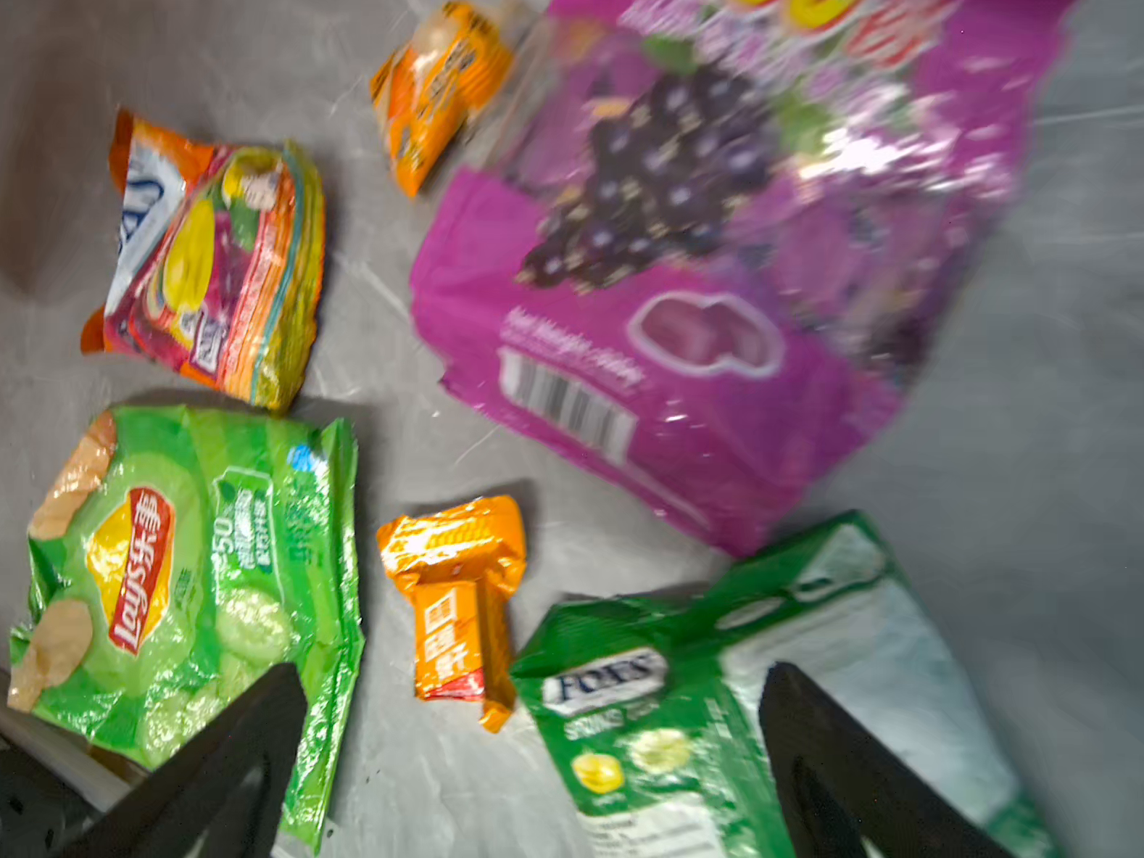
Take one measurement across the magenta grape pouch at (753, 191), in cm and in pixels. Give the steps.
True size: about 14.2 cm
Edge pixels: (519, 64), (953, 299)
Apparent size = sqrt((953 - 519)^2 + (299 - 64)^2) = 494 px
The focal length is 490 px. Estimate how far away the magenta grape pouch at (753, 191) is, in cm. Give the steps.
Distance = focal length * true size / apparent size = 490 * 14.2 / 494 = 14.1 cm
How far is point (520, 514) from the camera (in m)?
0.197
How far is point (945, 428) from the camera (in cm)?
15.9
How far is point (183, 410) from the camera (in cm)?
26.1
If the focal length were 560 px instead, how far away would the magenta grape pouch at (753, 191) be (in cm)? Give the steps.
Distance = focal length * true size / apparent size = 560 * 14.2 / 494 = 16.1 cm
